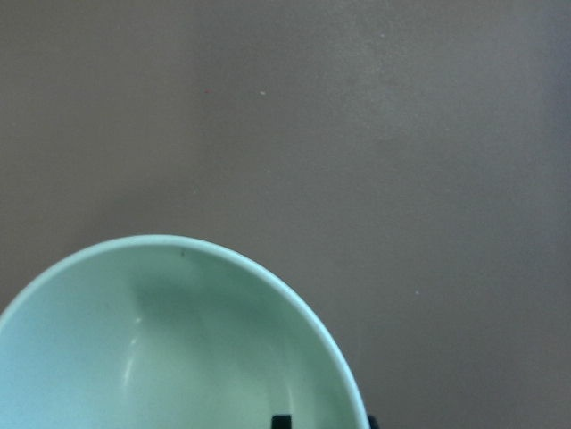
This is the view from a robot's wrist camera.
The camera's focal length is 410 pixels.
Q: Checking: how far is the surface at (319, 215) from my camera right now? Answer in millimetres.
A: 182 mm
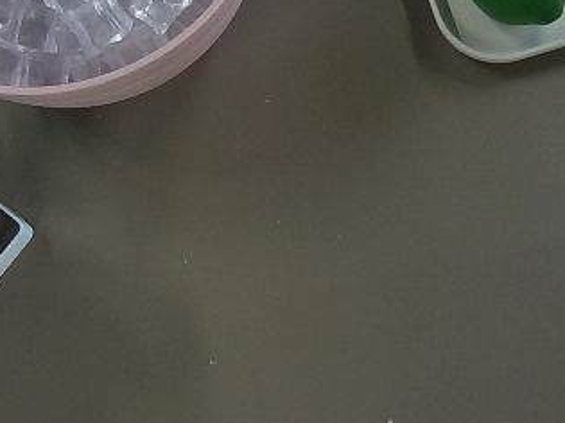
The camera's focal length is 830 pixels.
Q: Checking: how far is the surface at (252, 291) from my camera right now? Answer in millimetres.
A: 419 mm
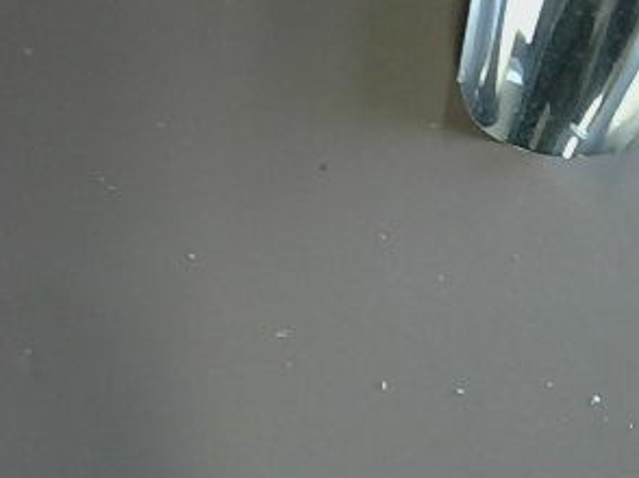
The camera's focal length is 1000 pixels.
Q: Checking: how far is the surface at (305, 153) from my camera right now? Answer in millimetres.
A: 369 mm
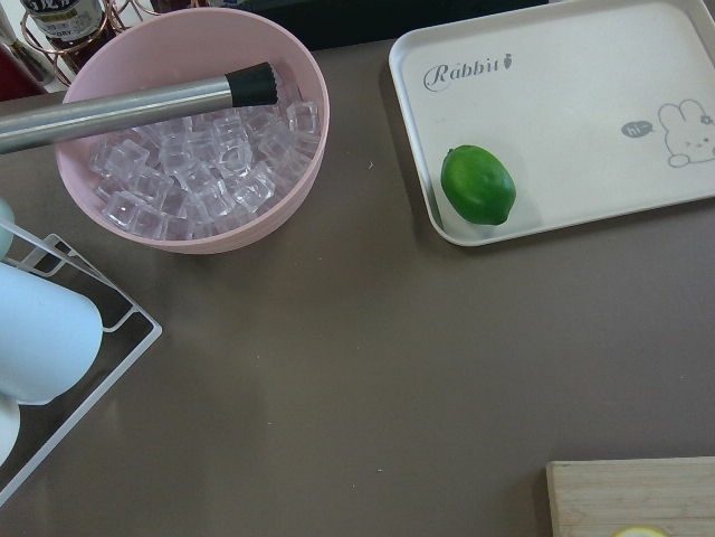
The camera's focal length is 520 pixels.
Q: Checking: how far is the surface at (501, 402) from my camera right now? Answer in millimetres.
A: 393 mm
